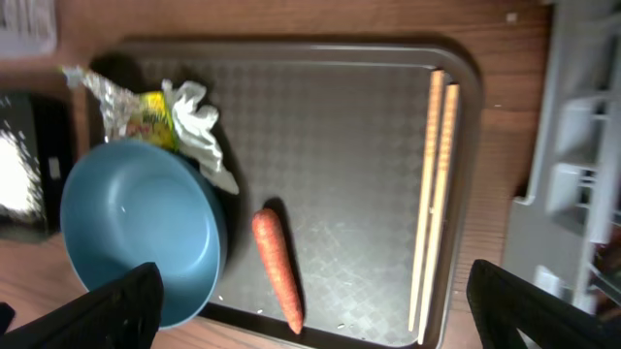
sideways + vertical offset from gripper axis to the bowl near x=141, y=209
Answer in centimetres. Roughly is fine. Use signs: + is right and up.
(-20, -12)
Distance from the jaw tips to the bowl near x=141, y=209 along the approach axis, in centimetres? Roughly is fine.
25
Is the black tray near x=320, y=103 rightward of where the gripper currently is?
yes
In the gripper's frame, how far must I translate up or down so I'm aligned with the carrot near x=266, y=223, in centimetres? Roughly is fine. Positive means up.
-10
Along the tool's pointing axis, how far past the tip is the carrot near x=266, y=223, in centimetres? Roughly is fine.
18
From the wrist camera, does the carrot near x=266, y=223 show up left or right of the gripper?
left
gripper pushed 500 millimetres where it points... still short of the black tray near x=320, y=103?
no
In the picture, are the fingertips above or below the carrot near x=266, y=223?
below
